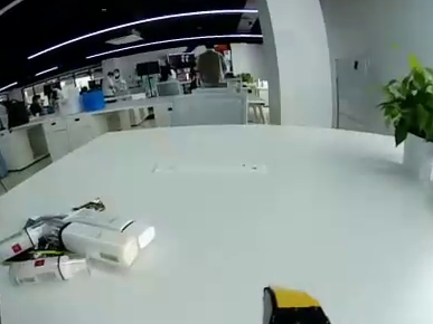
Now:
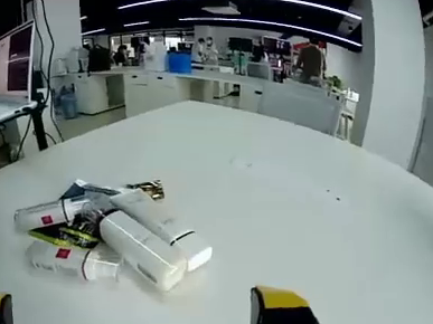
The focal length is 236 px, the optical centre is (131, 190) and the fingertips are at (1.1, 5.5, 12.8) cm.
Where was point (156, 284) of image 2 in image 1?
[118, 263]
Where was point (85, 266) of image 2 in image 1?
[60, 268]
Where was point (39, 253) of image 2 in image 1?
[20, 269]
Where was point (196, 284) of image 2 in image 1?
[150, 256]
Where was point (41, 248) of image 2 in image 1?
[20, 266]
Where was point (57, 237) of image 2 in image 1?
[30, 257]
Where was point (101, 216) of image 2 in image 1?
[60, 230]
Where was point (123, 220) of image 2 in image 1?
[78, 227]
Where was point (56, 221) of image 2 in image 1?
[24, 248]
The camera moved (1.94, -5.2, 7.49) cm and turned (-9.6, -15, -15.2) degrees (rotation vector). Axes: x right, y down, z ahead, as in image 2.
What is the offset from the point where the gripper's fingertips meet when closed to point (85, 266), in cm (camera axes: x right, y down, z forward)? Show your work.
Match in image 1: (60, 268)
Lens distortion: small
With the camera's turn undone = (60, 268) rotated by (9.6, 15, 15.2) degrees = (113, 212)
Shift in y = 212 - 266 = -54 px
Pixels from centre = 212 - 190 = 22 px
Depth = (focal length * move down - pixels from centre * move ahead) / shift = (236 * (-5.2) - 22 * 7.49) / (-54) = (-1227.2 - 164.78) / (-54) = -1391.98 / (-54) = 25.8 cm
Right of the camera ≈ -5.3 cm
Down from the camera ≈ 8.8 cm
Offset = (right, down, depth) - fingertips = (-5.3, 8.8, 25.8) - (1.1, 5.5, 12.8) = (-6.4, 3.3, 13.0) cm
Between the fingers? no
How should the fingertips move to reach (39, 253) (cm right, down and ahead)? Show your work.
Match in image 1: (20, 269)
Lens distortion: large, but it has little effect on this depth
With the camera's turn undone = (20, 269) rotated by (9.6, 15, 15.2) degrees = (81, 202)
Shift in y = 202 - 253 = -51 px
Pixels from centre = 202 - 190 = 12 px
Depth = (focal length * move down - pixels from centre * move ahead) / shift = (236 * (-5.2) - 12 * 7.49) / (-51) = (-1227.2 - 89.88) / (-51) = -1317.08 / (-51) = 25.8 cm
Right of the camera ≈ -11.0 cm
Down from the camera ≈ 7.5 cm
Offset = (right, down, depth) - fingertips = (-11.0, 7.5, 25.8) - (1.1, 5.5, 12.8) = (-12.1, 2.0, 13.0) cm
Between the fingers? no
